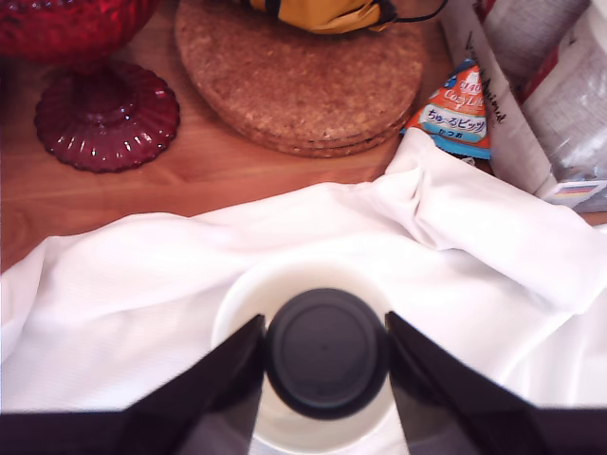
Q1. Taking 5.6 centimetres as the threshold, is the grey coffee capsule seen at (327,352) beyond it from the camera? Reply YES or NO.
A1. YES

Q2. Of the two, the white bowl seen at (248,300) and the spot at (329,351), which one is farther back?
A2. The white bowl seen at (248,300)

Q3. i need the depth for the round cork mat seen at (299,71)
A rough figure will do. Don't use digits.
A3. Thirty-one centimetres

Q4. What is the range offset of the spot at (456,44) behind the spot at (3,235)? A rough figure will do. Don't use digits.
A4. Nine centimetres

Q5. Tell me how far into the scene the spot at (64,225) sits, measured from the camera. A rough figure will do. Don't use digits.
A5. Twenty-seven centimetres

Q6. Work out how far the spot at (569,391) is from the camera's viewpoint. A rough figure will do. Don't use digits.
A6. Twenty-six centimetres

